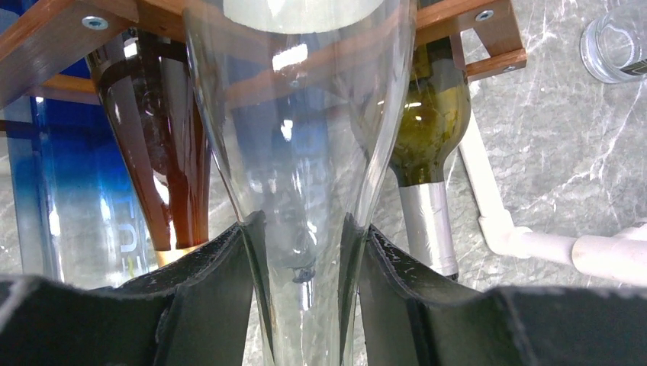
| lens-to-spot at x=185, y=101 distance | 18.0 cm |
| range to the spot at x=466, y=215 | 38.7 cm |
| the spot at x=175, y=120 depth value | 17.8 cm |
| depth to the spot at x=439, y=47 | 19.4 cm |
